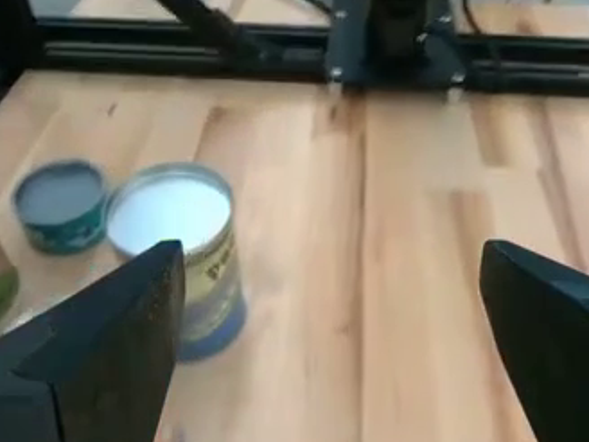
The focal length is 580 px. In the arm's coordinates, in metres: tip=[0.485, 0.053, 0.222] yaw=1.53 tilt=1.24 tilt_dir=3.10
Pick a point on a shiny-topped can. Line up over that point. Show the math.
Shiny-topped can: at (173, 203)
Going straight down, the gripper lands: below the image
Offset right in the image ≈ -0.071 m
Offset up in the image ≈ 0.149 m
Image right, in the arm's axes = (cos(yaw), sin(yaw)) = (cos(1.53), sin(1.53)) = (0.041, 0.999)
Image up, in the arm's axes = (-sin(yaw), cos(yaw)) = (-0.999, 0.041)
Move = offset right × image right + offset up × image up = -0.071 × (0.041, 0.999) + 0.149 × (-0.999, 0.041) = (-0.152, -0.065) m
Goal = tip + move = (0.485, 0.053) + (-0.152, -0.065) = (0.333, -0.012) m
Distance to move = √((-0.152)² + (-0.065)²) = 0.165 m
Lined up before the move (within 0.02 m)? 0.165 ≥ 0.02, so no
